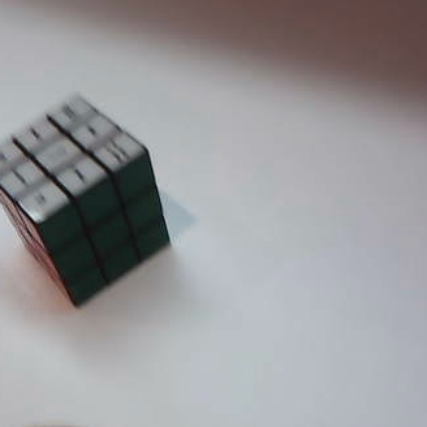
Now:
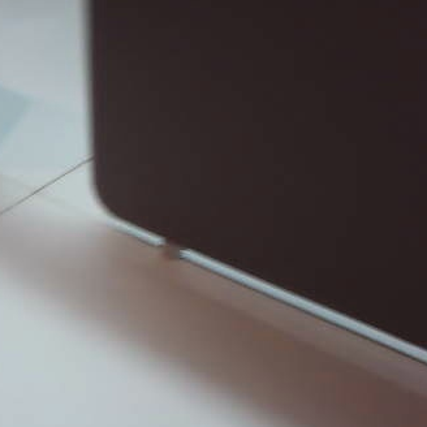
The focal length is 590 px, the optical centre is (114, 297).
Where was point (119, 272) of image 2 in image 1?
out of view
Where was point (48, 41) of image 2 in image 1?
out of view
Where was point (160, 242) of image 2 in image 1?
out of view
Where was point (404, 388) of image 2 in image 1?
out of view
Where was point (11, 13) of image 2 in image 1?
out of view
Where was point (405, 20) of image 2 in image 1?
out of view
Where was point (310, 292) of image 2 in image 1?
out of view
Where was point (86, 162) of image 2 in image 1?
out of view
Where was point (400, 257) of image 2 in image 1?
out of view
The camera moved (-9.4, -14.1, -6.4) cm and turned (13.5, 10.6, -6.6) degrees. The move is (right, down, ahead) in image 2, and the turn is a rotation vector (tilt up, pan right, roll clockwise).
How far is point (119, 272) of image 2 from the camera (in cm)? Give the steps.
In image 1: out of view, so can't triangulate
Depth ≈ 59.1 cm
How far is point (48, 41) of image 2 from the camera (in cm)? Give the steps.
In image 1: out of view, so can't triangulate
Depth ≈ 111.8 cm
